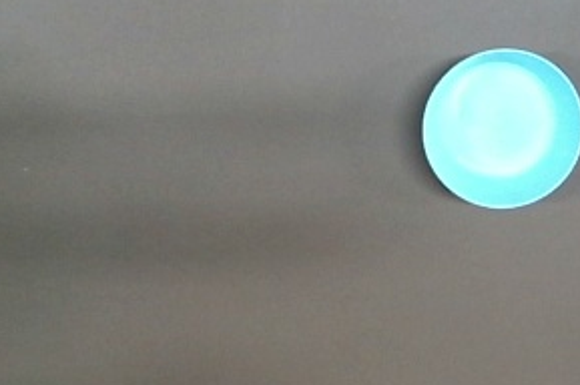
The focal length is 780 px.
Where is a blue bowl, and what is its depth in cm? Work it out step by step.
Pixel: (502, 111)
Opposite edges: (502, 49), (502, 207)
Size in pixels = 207 - 49 = 158 px
Actual size: about 12.2 cm
Distance = focal length * actual size / size in pixels = 780 * 12.2 / 158 = 60.2 cm
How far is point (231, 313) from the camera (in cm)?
64.7
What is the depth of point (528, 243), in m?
0.633
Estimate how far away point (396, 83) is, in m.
0.610
